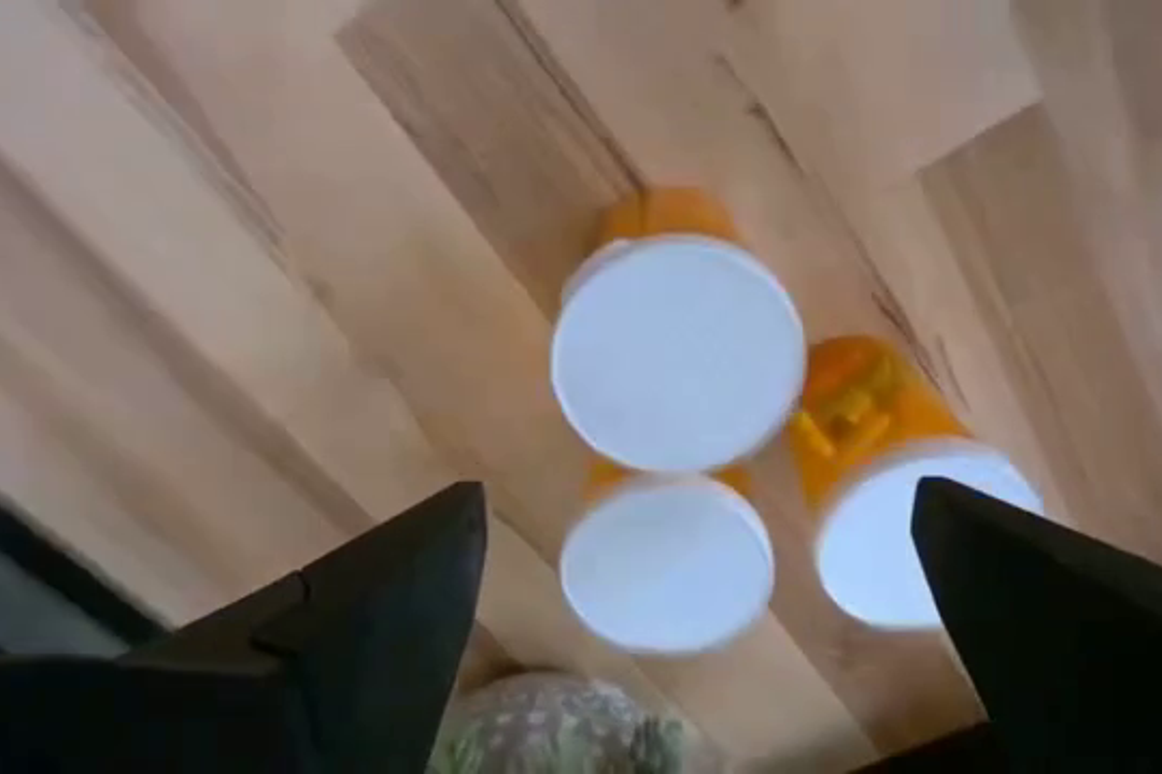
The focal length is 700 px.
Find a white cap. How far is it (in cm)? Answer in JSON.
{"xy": [665, 562], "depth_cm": 14.5}
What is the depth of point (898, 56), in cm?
15.9
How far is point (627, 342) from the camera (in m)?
0.127
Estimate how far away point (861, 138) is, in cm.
16.8
